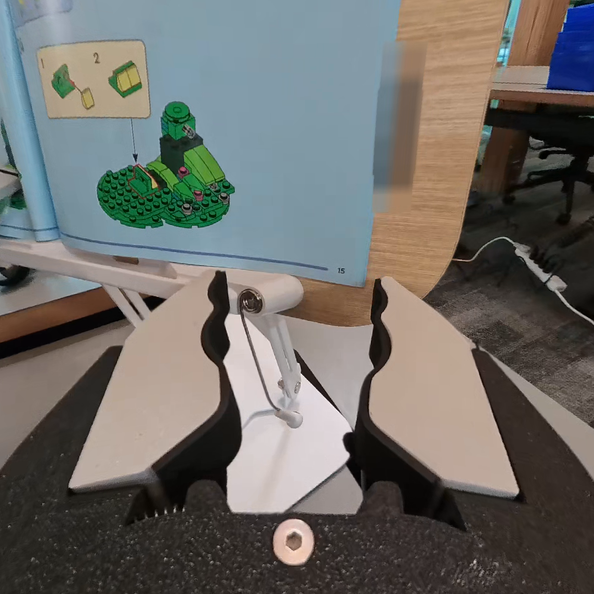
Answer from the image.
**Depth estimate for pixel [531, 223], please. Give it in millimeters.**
2027 millimeters

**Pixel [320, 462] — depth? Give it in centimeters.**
25.2 centimeters

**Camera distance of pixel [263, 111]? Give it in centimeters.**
13.0 centimeters

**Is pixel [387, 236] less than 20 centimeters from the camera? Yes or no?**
yes

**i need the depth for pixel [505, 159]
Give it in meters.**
2.257 meters

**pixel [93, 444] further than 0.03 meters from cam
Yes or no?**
yes

